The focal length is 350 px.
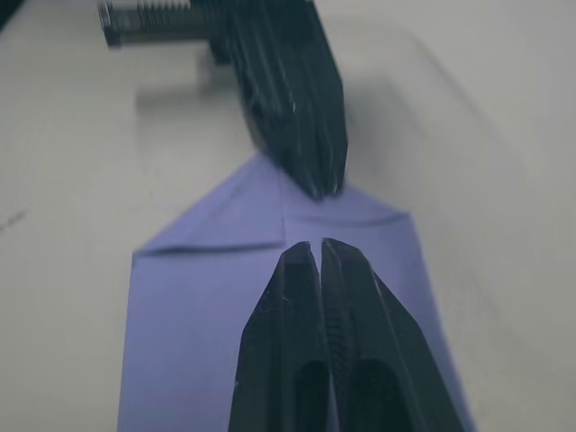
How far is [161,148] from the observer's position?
132 mm

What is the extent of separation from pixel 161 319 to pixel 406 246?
0.258 feet

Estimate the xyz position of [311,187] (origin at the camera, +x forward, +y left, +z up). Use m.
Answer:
(0.123, -0.008, 0.009)

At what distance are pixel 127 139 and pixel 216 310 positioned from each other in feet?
0.251

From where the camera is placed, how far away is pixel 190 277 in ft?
0.337

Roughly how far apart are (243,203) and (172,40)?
6.9 cm

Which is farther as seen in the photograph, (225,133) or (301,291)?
(225,133)

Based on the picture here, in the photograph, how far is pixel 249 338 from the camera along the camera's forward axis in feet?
0.218

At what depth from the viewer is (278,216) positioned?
0.382ft

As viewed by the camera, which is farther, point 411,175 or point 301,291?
point 411,175

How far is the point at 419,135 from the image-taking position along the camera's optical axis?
0.153 m

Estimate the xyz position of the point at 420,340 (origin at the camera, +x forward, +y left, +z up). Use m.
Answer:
(0.067, -0.025, -0.024)

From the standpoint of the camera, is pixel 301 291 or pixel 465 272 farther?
pixel 465 272

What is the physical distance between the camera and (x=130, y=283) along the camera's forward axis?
10.0 cm

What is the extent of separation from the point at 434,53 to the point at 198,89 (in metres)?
0.133

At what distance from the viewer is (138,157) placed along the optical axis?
0.128 metres

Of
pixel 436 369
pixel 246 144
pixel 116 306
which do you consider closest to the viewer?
pixel 436 369

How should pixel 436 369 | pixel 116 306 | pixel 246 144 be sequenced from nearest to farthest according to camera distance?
pixel 436 369, pixel 116 306, pixel 246 144

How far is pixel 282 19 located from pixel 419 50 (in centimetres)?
10.8

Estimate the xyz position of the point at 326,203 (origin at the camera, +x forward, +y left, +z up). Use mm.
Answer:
(124, -13, 3)

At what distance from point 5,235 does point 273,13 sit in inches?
4.36

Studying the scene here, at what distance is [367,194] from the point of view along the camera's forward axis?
129mm

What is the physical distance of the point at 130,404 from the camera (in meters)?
0.084
